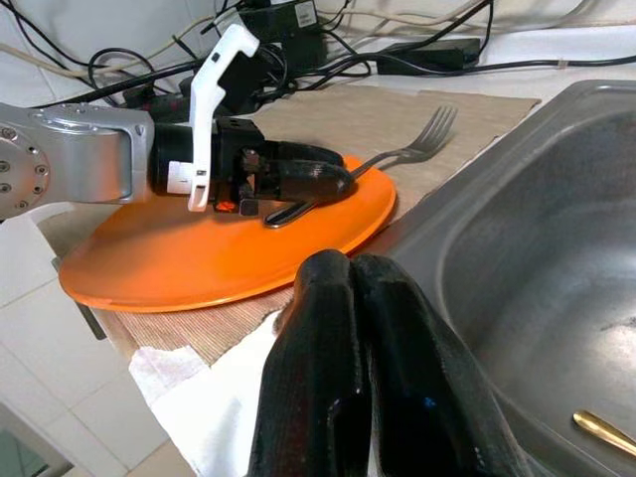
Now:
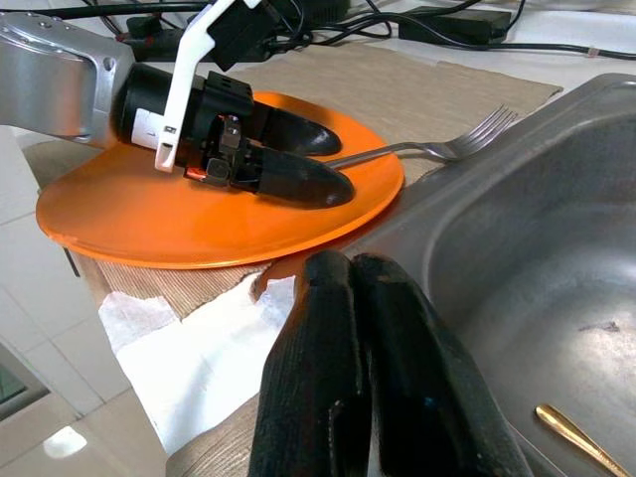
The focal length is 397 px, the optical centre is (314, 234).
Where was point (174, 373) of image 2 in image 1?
[210, 418]
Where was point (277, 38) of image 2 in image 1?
[264, 89]
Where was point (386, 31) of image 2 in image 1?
[365, 70]
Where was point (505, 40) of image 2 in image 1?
[478, 63]
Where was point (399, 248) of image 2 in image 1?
[411, 270]
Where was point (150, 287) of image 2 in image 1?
[176, 338]
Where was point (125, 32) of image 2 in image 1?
[121, 104]
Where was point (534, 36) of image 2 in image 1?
[504, 56]
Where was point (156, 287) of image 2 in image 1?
[182, 337]
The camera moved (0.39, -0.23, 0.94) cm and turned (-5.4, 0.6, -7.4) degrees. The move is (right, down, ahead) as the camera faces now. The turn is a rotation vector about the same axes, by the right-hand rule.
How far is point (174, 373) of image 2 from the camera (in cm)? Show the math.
Match in image 1: (210, 418)
Lens distortion: small
With the camera's turn undone = (210, 418) rotated by (5.4, -0.6, 7.4) degrees = (190, 360)
Shift in x = 190 - 174 = 16 px
Pixels from centre = 190 - 314 = -124 px
Depth = (focal length × move right - pixels from centre × move ahead) / shift = (397 × 0.39 - (-124) × 0.94) / 16 = (154.83 - (-116.56)) / 16 = 271.39 / 16 = 17.0 cm
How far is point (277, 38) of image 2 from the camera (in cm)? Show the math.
Match in image 1: (264, 89)
Lens distortion: small
With the camera's turn undone = (264, 89) rotated by (5.4, -0.6, 7.4) degrees = (280, 39)
Shift in x = 280 - 277 = 3 px, too small to triangulate
Estimated depth ≈ 57.4 cm
